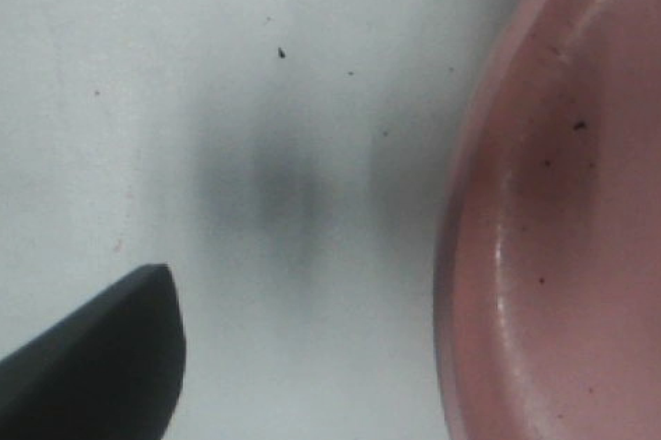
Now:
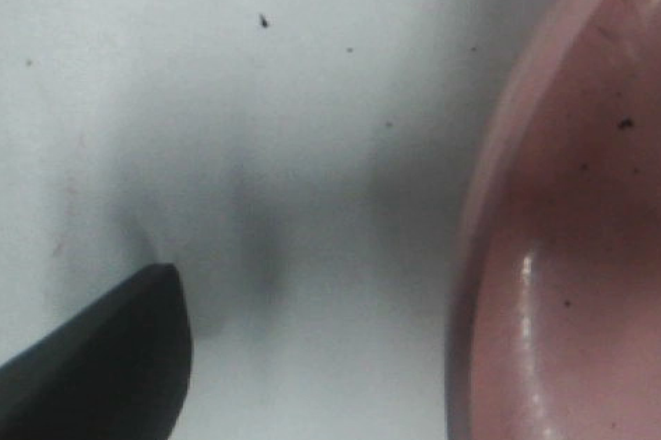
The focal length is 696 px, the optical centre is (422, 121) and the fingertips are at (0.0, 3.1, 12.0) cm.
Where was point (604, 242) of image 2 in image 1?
[570, 225]
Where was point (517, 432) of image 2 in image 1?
[504, 398]
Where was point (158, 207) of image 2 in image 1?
[199, 207]
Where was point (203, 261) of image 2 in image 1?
[236, 252]
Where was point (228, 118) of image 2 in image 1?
[254, 132]
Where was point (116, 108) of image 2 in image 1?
[165, 126]
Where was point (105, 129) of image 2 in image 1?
[157, 144]
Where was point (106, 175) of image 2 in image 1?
[158, 182]
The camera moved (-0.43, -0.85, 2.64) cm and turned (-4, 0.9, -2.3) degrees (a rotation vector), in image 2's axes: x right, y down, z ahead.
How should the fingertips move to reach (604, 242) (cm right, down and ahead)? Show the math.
Match in image 1: (570, 225)
Lens distortion: small
Corrected for the turn = (570, 225) rotated by (4, -0.9, 2.3) degrees = (554, 181)
Parallax in y = 181 - 242 = -61 px
Pixels from centre = 181 - 121 = 60 px
Depth = (focal length × move down - pixels from centre × move ahead) / parallax = (696 × (-0.85) - 60 × 2.64) / (-61) = (-591.6 - 158.4) / (-61) = -750 / (-61) = 12.3 cm
Right of the camera = (x - centre x) × depth / focal length = (604 - 422) × 12.3 / 696 = 3.2 cm
Down from the camera = (y - centre y) × depth / focal length = (242 - 121) × 12.3 / 696 = 2.1 cm
Offset = (right, down, depth) - fingertips = (3.2, 2.1, 12.3) - (0.0, 3.1, 12.0) = (3.2, -1.0, 0.3) cm
Between the fingers? maybe
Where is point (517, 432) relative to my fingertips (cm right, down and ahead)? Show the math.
Match in image 1: (504, 398)
Lens distortion: small
Corrected for the turn = (504, 398) rotated by (4, -0.9, 2.3) degrees = (481, 346)
Parallax in y = 346 - 432 = -86 px
Pixels from centre = 346 - 121 = 225 px
Depth = (focal length × move down - pixels from centre × move ahead) / parallax = (696 × (-0.85) - 225 × 2.64) / (-86) = (-591.6 - 594) / (-86) = -1185.6 / (-86) = 13.8 cm
Right of the camera = (x - centre x) × depth / focal length = (517 - 422) × 13.8 / 696 = 1.9 cm
Down from the camera = (y - centre y) × depth / focal length = (432 - 121) × 13.8 / 696 = 6.2 cm
Offset = (right, down, depth) - fingertips = (1.9, 6.2, 13.8) - (0.0, 3.1, 12.0) = (1.9, 3.1, 1.8) cm
Between the fingers? no
